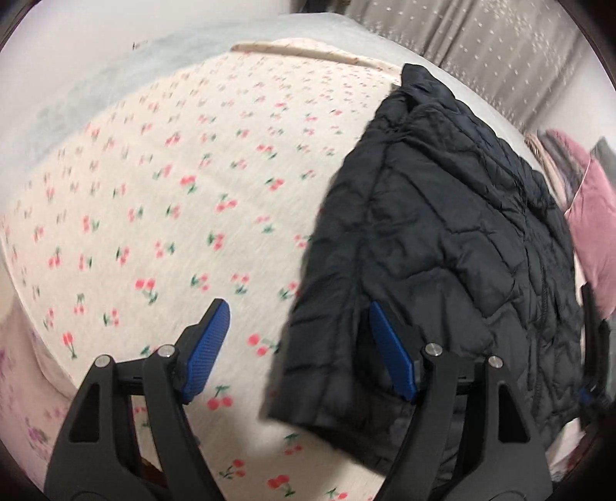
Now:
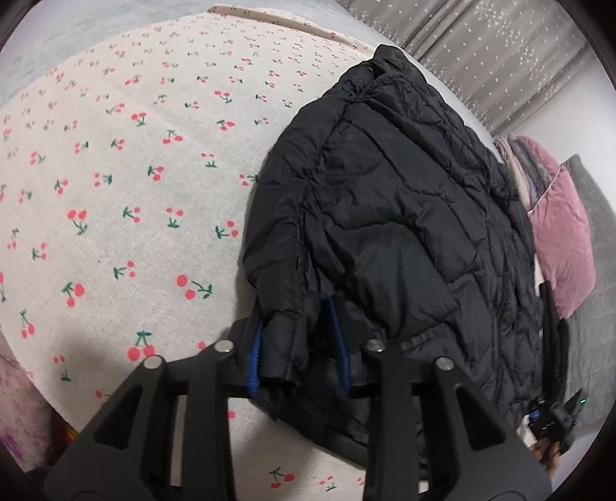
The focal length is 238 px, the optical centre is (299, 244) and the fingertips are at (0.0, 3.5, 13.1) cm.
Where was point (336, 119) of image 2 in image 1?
[378, 166]
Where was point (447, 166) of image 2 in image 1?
[484, 193]
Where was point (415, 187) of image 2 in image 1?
[456, 227]
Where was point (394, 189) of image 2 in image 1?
[437, 235]
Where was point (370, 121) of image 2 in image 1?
[409, 163]
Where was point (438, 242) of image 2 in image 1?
[477, 281]
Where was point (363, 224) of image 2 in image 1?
[412, 273]
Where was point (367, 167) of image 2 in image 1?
[412, 216]
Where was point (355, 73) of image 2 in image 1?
[389, 106]
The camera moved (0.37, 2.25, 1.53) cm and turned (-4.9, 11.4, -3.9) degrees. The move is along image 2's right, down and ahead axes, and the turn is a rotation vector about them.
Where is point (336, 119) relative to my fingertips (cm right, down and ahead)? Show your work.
Same point in image 1: (378, 166)
Lens distortion: too large to triangulate
Depth by eye: about 17.0 cm
Right of the camera: about 2.9 cm
Down from the camera: about -9.9 cm
Offset = (right, down, depth) - fingertips = (2.9, -9.9, 17.0) - (0.0, 3.5, 13.1) = (2.9, -13.4, 3.9) cm
Between the fingers? no
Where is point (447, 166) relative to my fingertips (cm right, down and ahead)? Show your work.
Same point in image 1: (484, 193)
Lens distortion: too large to triangulate
Depth by eye: about 20.4 cm
Right of the camera: about 15.3 cm
Down from the camera: about -8.1 cm
Offset = (right, down, depth) - fingertips = (15.3, -8.1, 20.4) - (0.0, 3.5, 13.1) = (15.3, -11.6, 7.3) cm
Between the fingers? no
